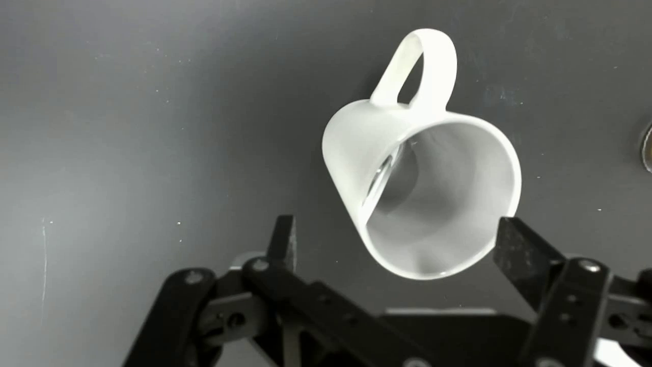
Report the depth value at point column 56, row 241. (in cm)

Point column 56, row 241 sits about 27.5 centimeters away.

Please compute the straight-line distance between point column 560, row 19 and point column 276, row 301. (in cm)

Roughly 32.9 centimeters.

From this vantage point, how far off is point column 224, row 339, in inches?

The camera is 4.5 inches from point column 224, row 339.

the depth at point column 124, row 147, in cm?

26.3 centimeters, roughly.

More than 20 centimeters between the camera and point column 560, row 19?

Yes.

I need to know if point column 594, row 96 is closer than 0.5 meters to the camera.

Yes.

